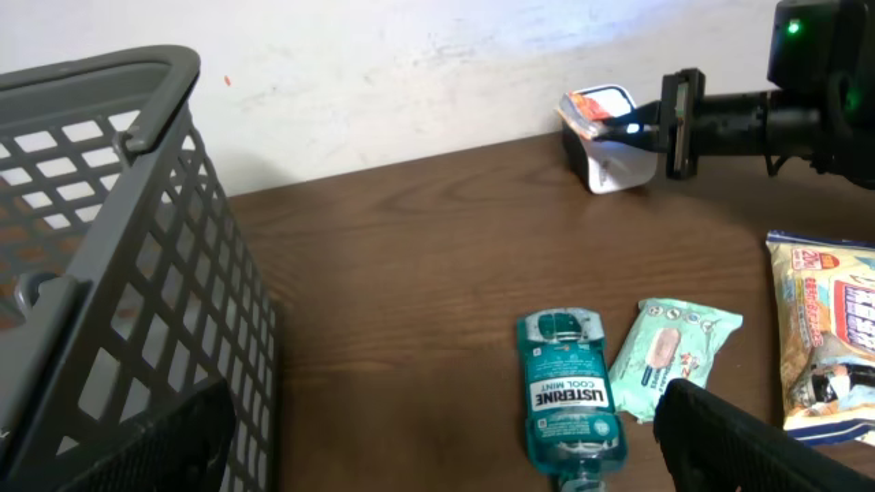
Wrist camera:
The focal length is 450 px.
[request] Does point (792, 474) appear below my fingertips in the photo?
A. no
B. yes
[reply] B
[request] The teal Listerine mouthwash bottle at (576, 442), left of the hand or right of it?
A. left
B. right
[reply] B
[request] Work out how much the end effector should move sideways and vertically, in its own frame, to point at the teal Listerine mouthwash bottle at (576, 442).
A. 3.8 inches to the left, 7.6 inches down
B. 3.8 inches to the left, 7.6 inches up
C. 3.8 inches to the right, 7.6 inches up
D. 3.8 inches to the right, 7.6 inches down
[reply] D
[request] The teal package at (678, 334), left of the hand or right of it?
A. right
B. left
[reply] A
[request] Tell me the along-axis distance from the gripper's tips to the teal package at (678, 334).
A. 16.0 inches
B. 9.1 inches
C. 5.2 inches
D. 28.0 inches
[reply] B
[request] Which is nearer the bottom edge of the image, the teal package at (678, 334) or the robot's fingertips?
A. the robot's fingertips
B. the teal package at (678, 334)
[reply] A
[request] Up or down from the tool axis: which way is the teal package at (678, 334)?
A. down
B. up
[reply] A
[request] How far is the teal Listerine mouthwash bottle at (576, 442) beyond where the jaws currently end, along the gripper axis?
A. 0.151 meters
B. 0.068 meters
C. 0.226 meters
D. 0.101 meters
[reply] A
